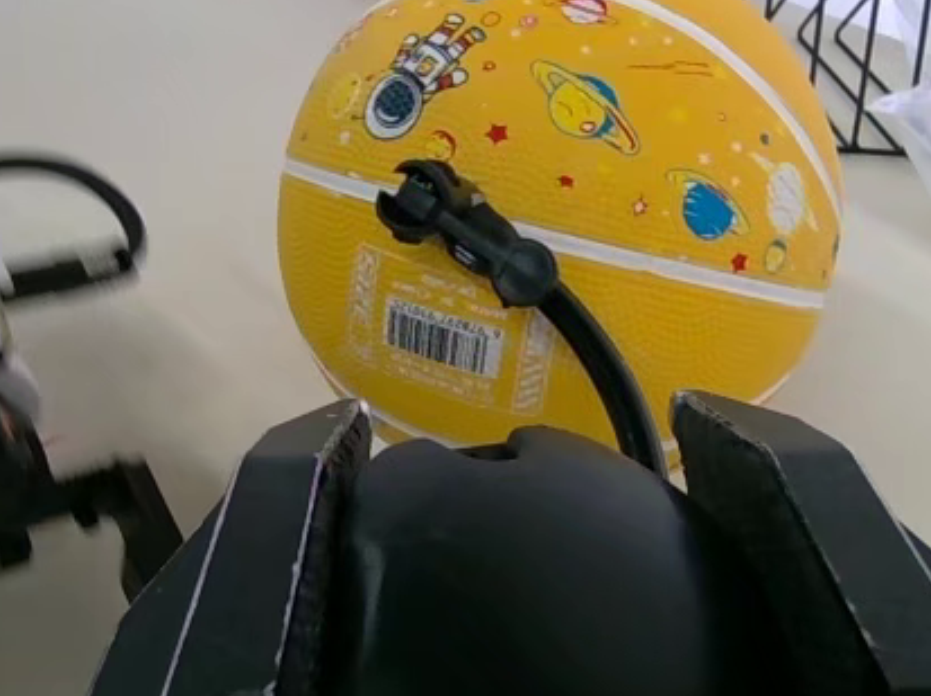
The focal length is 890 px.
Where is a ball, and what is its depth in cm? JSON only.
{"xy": [627, 109], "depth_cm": 21.0}
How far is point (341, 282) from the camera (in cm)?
23.6
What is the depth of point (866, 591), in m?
0.060
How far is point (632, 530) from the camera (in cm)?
7.4
